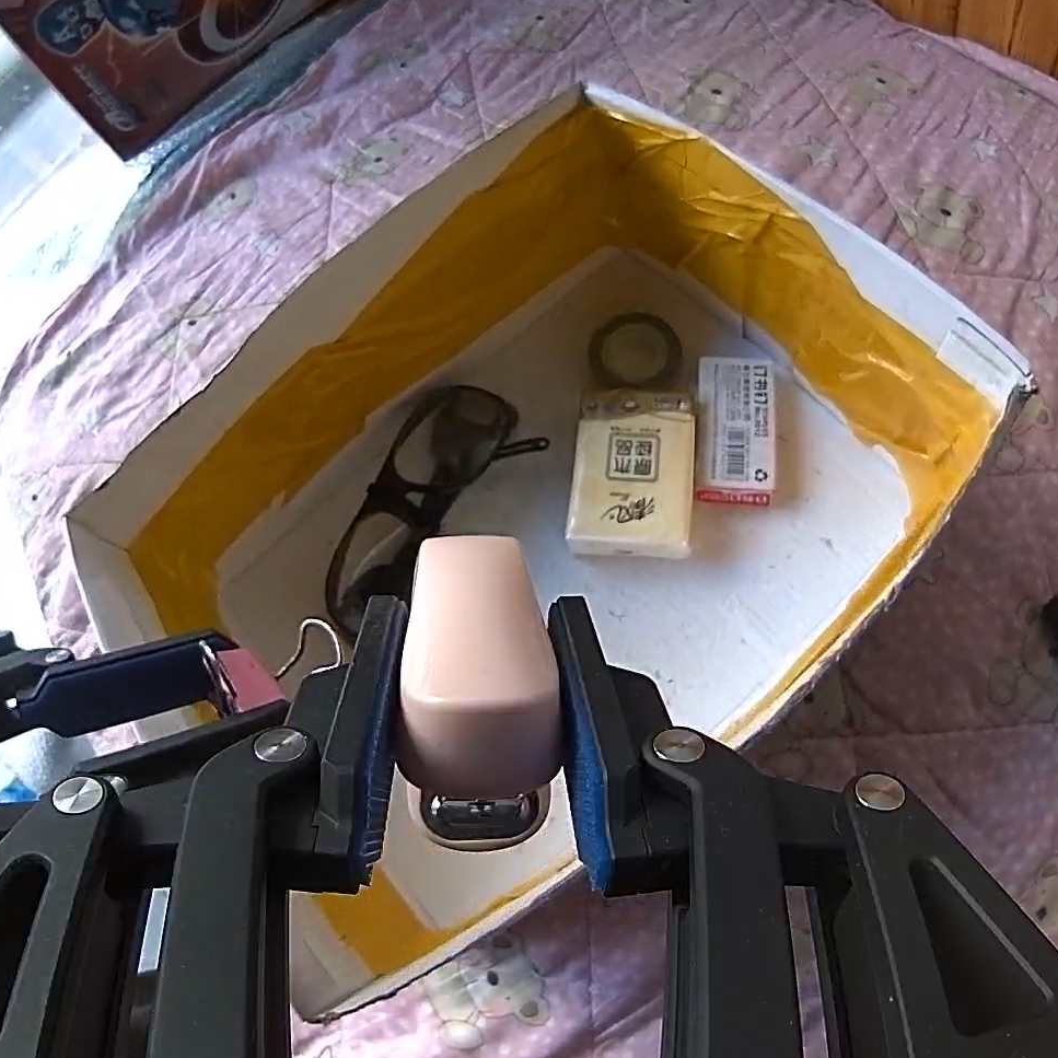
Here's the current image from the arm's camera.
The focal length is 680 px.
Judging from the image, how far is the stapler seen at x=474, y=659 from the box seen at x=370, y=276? 21.6 centimeters
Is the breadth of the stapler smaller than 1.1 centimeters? no
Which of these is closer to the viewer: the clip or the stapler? the stapler
